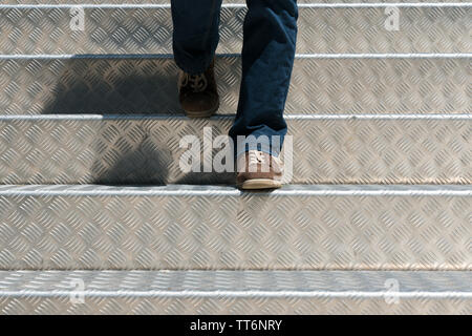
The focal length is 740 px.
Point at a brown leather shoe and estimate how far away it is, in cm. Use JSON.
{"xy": [198, 92], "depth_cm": 191.7}
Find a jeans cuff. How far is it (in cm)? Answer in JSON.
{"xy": [193, 66], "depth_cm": 188.3}
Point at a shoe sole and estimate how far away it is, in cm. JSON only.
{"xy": [260, 184], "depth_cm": 175.5}
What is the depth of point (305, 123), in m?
1.915
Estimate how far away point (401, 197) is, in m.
1.780
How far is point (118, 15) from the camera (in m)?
2.169
